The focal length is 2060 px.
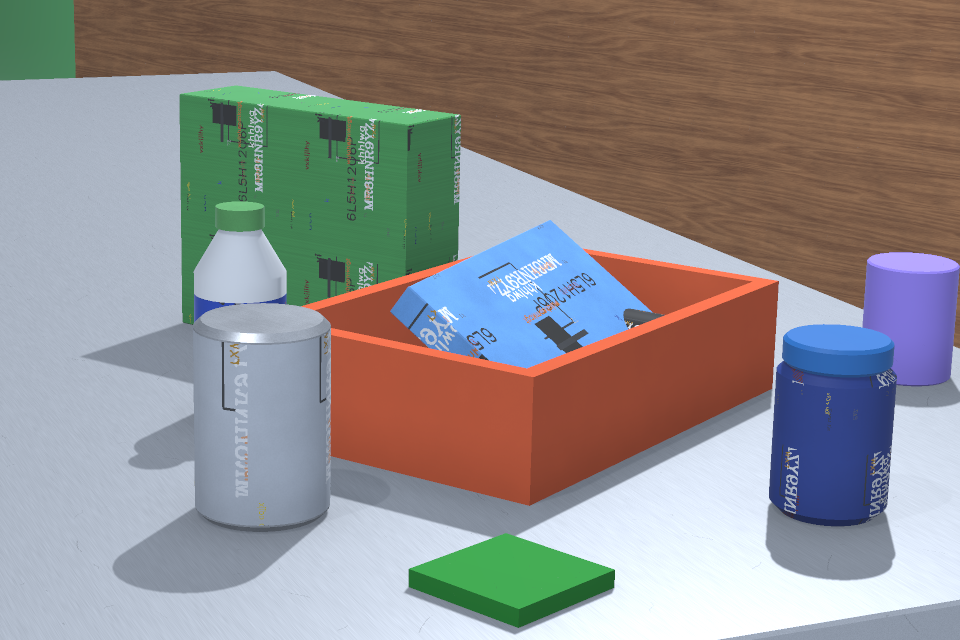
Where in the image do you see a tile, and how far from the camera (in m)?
[511,579], 1.022 m

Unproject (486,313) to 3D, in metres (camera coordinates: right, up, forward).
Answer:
(0.004, 0.004, 1.259)

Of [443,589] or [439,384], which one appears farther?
[439,384]

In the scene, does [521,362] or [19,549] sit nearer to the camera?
[19,549]

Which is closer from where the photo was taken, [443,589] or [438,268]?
[443,589]

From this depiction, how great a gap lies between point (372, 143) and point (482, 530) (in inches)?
14.58

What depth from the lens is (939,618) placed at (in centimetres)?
103.1

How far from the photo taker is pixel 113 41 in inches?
256.27

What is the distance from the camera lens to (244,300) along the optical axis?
1.26 metres

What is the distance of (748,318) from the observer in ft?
4.43

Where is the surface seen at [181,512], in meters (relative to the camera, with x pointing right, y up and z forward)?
(-0.164, -0.106, 1.133)

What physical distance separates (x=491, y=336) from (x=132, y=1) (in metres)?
5.38

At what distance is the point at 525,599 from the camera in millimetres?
997

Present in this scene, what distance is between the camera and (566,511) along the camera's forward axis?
1.15 m

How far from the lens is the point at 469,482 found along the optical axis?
1178mm

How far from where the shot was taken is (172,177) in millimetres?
2094

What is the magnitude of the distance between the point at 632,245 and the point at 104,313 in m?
0.51

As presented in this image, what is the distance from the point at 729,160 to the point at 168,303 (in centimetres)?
363.9
